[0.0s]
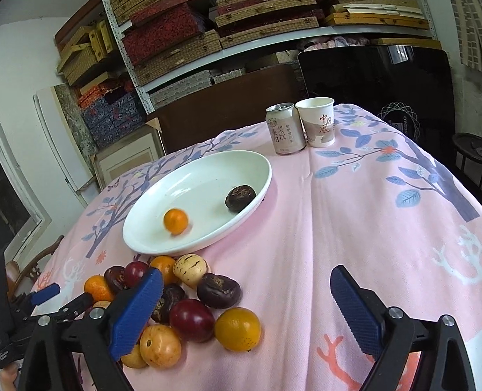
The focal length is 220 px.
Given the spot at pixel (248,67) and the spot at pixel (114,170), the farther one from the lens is the spot at pixel (114,170).
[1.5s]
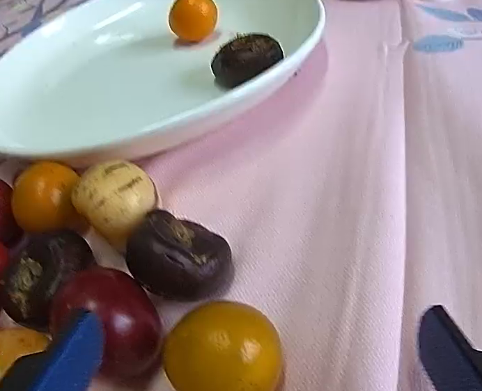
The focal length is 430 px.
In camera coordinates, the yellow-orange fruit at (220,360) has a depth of 116 mm.
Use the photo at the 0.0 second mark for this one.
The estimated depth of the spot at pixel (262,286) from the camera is 191 mm.
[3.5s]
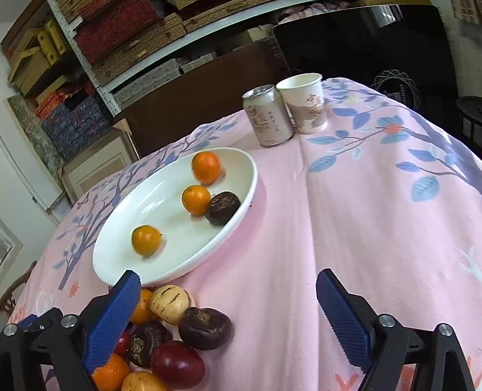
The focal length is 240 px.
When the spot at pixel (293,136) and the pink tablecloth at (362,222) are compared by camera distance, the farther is the spot at pixel (293,136).
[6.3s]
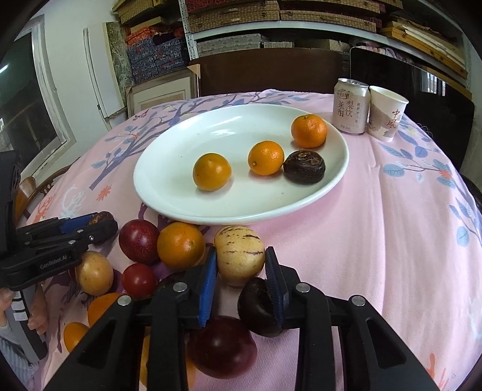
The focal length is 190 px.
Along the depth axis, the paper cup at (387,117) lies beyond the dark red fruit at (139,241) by 84 mm.
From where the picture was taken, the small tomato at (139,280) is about 110 mm away.
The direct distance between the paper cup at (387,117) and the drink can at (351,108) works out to 65 mm.
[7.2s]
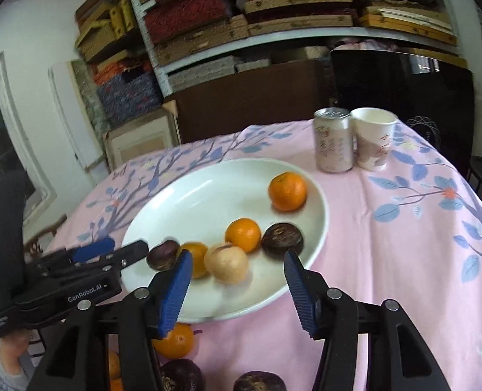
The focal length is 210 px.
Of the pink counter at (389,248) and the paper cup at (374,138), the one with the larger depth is the paper cup.
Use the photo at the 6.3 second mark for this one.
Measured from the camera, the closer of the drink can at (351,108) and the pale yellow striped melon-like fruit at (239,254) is the pale yellow striped melon-like fruit.
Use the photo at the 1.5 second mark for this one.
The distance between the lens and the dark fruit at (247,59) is 233 mm.
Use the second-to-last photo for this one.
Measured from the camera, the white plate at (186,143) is 276 mm away.
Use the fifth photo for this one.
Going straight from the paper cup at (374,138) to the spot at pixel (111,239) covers 368 mm.
